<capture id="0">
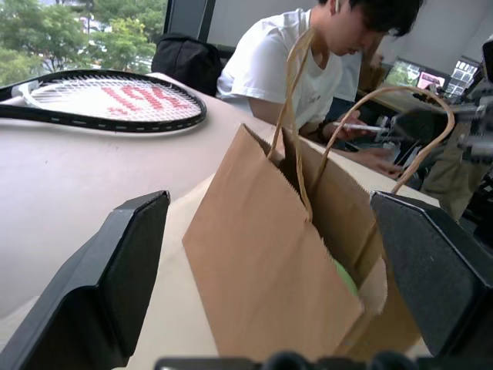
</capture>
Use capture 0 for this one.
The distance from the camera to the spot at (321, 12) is 815 millimetres.
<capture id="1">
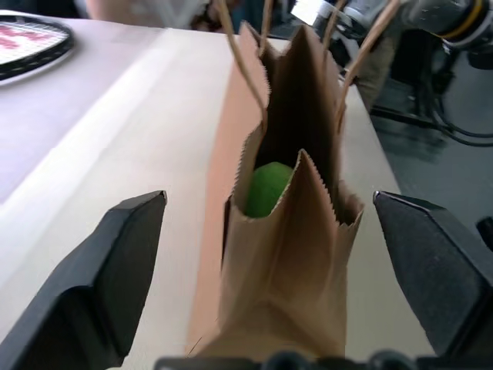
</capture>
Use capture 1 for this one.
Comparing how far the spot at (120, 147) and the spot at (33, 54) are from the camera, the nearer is the spot at (120, 147).
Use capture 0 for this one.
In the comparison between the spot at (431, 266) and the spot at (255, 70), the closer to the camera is the spot at (431, 266).
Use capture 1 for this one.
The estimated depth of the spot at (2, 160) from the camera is 293 millimetres.
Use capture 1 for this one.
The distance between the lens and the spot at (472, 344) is 63 millimetres.
